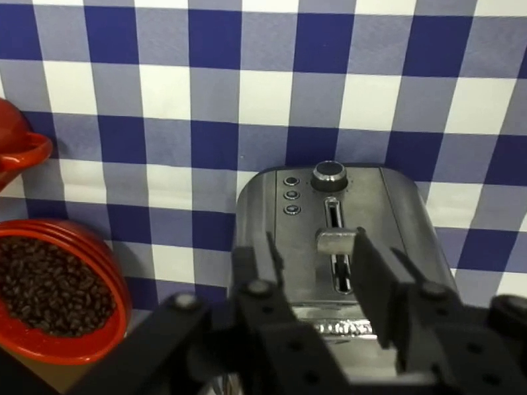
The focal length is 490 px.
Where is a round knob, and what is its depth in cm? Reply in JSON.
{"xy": [328, 173], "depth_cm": 35.7}
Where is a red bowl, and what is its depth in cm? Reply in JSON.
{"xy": [69, 351], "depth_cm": 48.5}
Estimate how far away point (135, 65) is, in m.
0.39
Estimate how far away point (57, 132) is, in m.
0.43
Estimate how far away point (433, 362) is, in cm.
10.5
